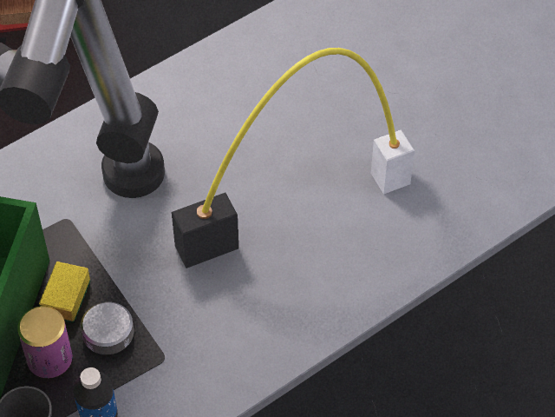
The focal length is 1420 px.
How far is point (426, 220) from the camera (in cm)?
249.1
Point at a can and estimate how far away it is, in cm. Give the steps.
Pixel: (45, 341)
Edges: (23, 348), (68, 336)
Size in the image = √((68 - 23)² + (348 - 336)²) = 47 px
Real size ≈ 7.3 cm
Depth = focal length · real size / size in the image = 1420 · 7.3 / 47 = 220.6 cm
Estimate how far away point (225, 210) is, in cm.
237.4
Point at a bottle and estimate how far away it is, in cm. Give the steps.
Pixel: (94, 394)
Edges: (74, 397), (112, 390)
Size in the image = √((112 - 74)² + (397 - 390)²) = 39 px
Real size ≈ 5.9 cm
Depth = focal length · real size / size in the image = 1420 · 5.9 / 39 = 214.8 cm
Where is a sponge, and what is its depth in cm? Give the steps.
Pixel: (66, 289)
Edges: (48, 283), (83, 297)
Size in the image = √((83 - 48)² + (297 - 283)²) = 38 px
Real size ≈ 6.3 cm
Depth = focal length · real size / size in the image = 1420 · 6.3 / 38 = 235.4 cm
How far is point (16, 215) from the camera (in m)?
2.32
